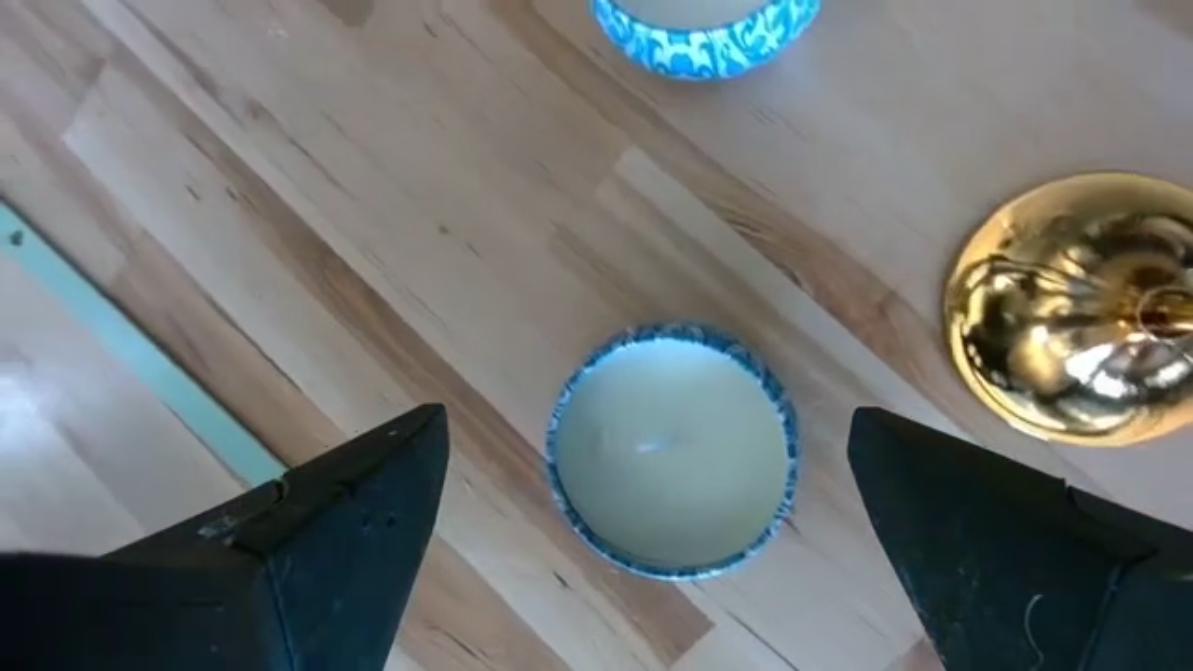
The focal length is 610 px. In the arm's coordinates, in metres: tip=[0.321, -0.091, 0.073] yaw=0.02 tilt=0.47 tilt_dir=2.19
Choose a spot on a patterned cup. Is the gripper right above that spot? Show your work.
Patterned cup: pixel (673, 446)
Spot straight below the gripper: (684, 426)
Offset right in the image ≈ -0.002 m
Offset up in the image ≈ -0.005 m
Image right, in the arm's axes = (cos(yaw), sin(yaw)) = (cos(0.02), sin(0.02)) = (1.000, 0.020)
Image up, in the arm's axes = (-sin(yaw), cos(yaw)) = (-0.020, 1.000)
Move = offset right × image right + offset up × image up = -0.002 × (1.000, 0.020) + (-0.005) × (-0.020, 1.000) = (-0.002, -0.005) m
Goal = tip + move = (0.321, -0.091) + (-0.002, -0.005) = (0.319, -0.096) m
Distance to move = √((-0.002)² + (-0.005)²) = 0.005 m
Lined up (within 0.02 m)? 0.005 < 0.02, so yes
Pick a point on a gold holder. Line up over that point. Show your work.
Gold holder: pixel (1070, 282)
Spot straight below the gripper: (684, 426)
Offset right in the image ≈ 0.088 m
Offset up in the image ≈ 0.034 m
Image right, in the arm's axes = (cos(yaw), sin(yaw)) = (cos(0.02), sin(0.02)) = (1.000, 0.020)
Image up, in the arm's axes = (-sin(yaw), cos(yaw)) = (-0.020, 1.000)
Move = offset right × image right + offset up × image up = 0.088 × (1.000, 0.020) + 0.034 × (-0.020, 1.000) = (0.087, 0.036) m
Goal = tip + move = (0.321, -0.091) + (0.087, 0.036) = (0.408, -0.055) m
Distance to move = √(0.087² + 0.036²) = 0.094 m
Lined up before moving (within 0.02 m)? 0.094 ≥ 0.02, so no
